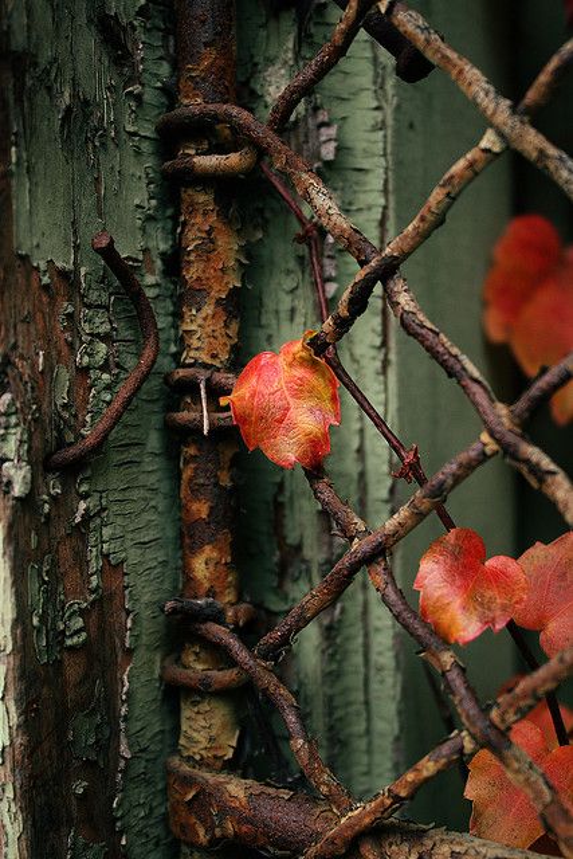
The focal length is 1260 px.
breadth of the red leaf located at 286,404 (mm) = 32
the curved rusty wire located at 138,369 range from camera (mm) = 366
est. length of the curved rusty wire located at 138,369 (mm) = 64
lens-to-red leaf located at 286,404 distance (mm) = 348
